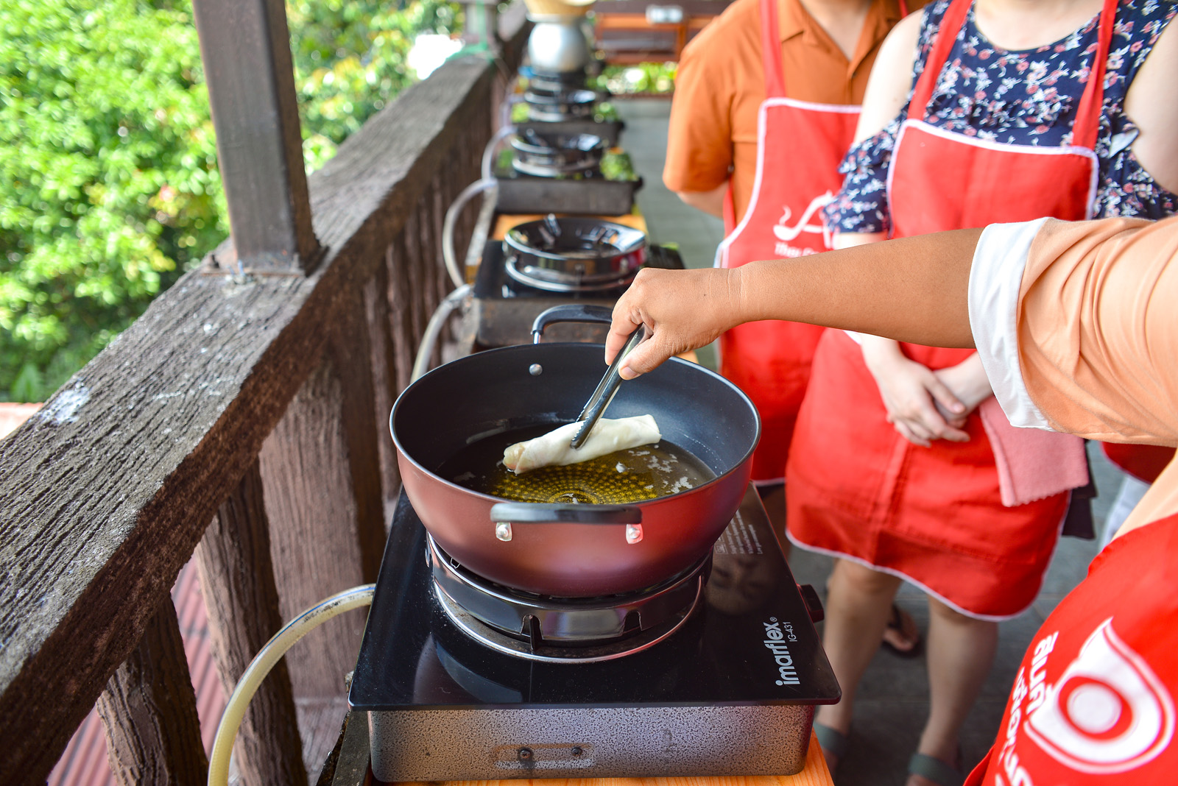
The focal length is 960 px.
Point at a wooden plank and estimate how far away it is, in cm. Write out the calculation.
Position in the image: (315, 530)
Edge pixels: (308, 379), (322, 695)
Apparent size = sqrt((322 - 308)^2 + (695 - 379)^2) = 316 px
Actual size ≈ 41.8 cm
Depth = focal length * actual size / apparent size = 960 * 41.8 / 316 = 127.0 cm
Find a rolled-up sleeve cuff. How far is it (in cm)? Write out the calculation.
Position in the image: (1003, 316)
Edge pixels: (995, 224), (1012, 424)
Apparent size = sqrt((1012 - 995)^2 + (424 - 224)^2) = 201 px
Actual size ≈ 14.6 cm
Depth = focal length * actual size / apparent size = 960 * 14.6 / 201 = 69.7 cm
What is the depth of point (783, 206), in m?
1.33
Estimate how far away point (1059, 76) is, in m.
0.97
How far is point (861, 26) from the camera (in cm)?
128.9
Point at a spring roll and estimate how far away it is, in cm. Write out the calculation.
Position in the image: (592, 447)
Edge pixels: (503, 460), (657, 426)
Apparent size = sqrt((657 - 503)^2 + (460 - 426)^2) = 158 px
Actual size ≈ 13.8 cm
Depth = focal length * actual size / apparent size = 960 * 13.8 / 158 = 83.8 cm
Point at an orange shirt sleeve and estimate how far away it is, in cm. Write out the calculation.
Position in the image: (701, 117)
Edge pixels: (693, 190), (713, 21)
Apparent size = sqrt((713 - 693)^2 + (190 - 21)^2) = 170 px
Actual size ≈ 24.3 cm
Depth = focal length * actual size / apparent size = 960 * 24.3 / 170 = 137.2 cm
